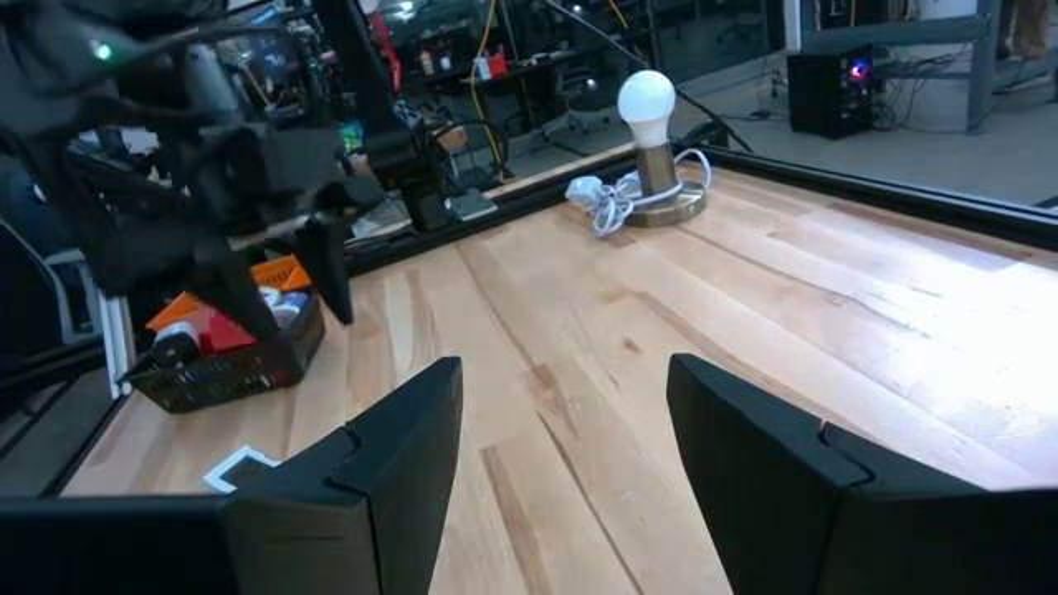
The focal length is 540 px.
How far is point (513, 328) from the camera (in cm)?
46.5
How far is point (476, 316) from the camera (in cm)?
50.2
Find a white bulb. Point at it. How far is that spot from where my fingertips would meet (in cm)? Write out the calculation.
Where the fingertips would meet: at (578, 385), depth ≈ 10.9 cm
White bulb: at (648, 91), depth ≈ 57.3 cm
Forward = object depth − fingertip depth = 57.3 − 10.9 = 46.4 cm
Right of the fingertips ≈ 12.0 cm
Down from the fingertips ≈ -23.3 cm
Straight-line distance = √(forward² + right² + down²) = √(46.4² + 12.0² + (-23.3)²) = 53.3 cm
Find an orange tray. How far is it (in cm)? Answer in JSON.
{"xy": [276, 273], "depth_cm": 62.7}
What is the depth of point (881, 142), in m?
2.89
